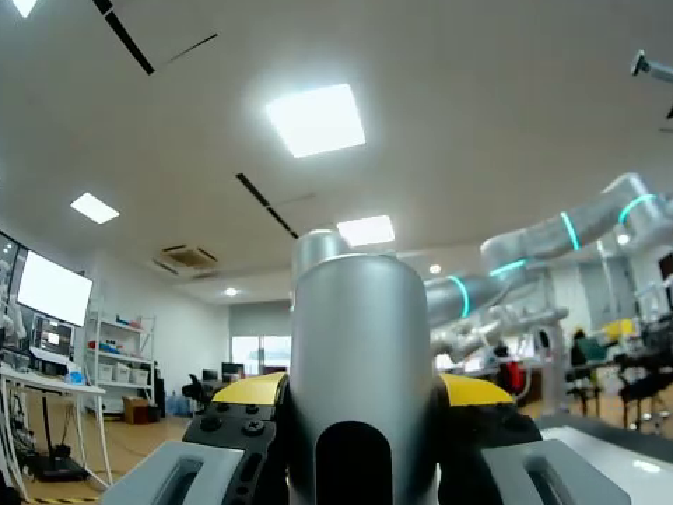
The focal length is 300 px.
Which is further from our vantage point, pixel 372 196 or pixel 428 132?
pixel 372 196

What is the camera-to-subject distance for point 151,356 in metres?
4.00

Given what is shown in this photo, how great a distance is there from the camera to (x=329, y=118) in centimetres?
192.2

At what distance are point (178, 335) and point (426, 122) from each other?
16.905ft

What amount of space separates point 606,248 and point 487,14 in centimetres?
439.9

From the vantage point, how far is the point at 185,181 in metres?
2.52

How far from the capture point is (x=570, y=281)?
4126mm

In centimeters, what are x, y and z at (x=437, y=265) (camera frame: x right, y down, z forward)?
(158.1, 20.2, 448.6)

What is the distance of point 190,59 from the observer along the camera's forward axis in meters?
1.40

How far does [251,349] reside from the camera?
17.735ft

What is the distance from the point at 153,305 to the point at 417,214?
4502mm

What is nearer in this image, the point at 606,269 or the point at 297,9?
the point at 297,9

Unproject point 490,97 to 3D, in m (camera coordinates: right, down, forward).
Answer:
(1.083, -1.134, 1.718)

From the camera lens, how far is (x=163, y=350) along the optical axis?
4357 mm

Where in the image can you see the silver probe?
(358, 309)

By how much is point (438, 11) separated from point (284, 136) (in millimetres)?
1366

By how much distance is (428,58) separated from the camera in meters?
1.49

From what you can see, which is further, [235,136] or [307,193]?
[307,193]
